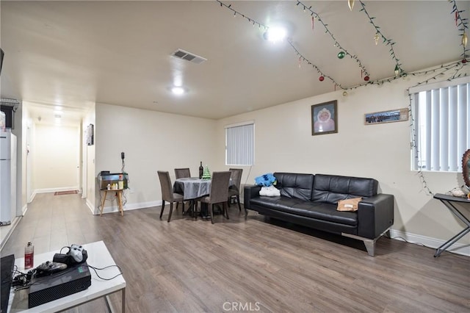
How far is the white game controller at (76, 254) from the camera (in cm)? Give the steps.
Edge pixels: (76, 244), (77, 262)
Actual size ≈ 12.2 cm
Size in pixels = sqrt((77 - 76)^2 + (262 - 244)^2) = 18 px
Focal length ≈ 210 px
Depth = focal length * actual size / size in pixels = 210 * 12.2 / 18 = 142.3 cm
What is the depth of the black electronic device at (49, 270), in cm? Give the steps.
Edge pixels: (34, 274), (66, 264)
Actual size ≈ 21.1 cm
Size in pixels = sqrt((66 - 34)^2 + (274 - 264)^2) = 34 px
Depth = focal length * actual size / size in pixels = 210 * 21.1 / 34 = 130.3 cm
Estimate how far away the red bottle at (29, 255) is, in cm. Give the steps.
Edge pixels: (29, 241), (28, 269)
Actual size ≈ 19.8 cm
Size in pixels = sqrt((29 - 28)^2 + (269 - 241)^2) = 28 px
Depth = focal length * actual size / size in pixels = 210 * 19.8 / 28 = 148.5 cm
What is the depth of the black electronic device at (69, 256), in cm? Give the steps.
Edge pixels: (52, 260), (87, 251)
Actual size ≈ 24.3 cm
Size in pixels = sqrt((87 - 52)^2 + (260 - 251)^2) = 36 px
Depth = focal length * actual size / size in pixels = 210 * 24.3 / 36 = 141.8 cm
